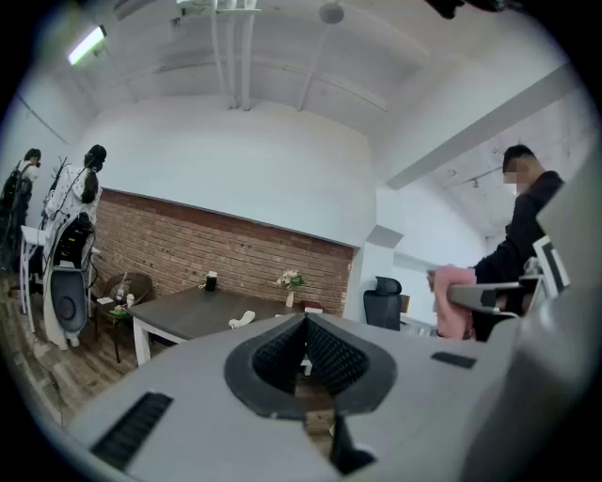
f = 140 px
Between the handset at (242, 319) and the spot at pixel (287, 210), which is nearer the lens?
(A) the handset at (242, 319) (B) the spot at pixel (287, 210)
A
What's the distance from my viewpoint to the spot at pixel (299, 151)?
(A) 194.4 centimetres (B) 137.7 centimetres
B
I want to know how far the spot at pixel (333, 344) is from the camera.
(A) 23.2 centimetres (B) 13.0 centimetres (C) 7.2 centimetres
C
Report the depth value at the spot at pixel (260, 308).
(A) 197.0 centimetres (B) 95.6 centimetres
B
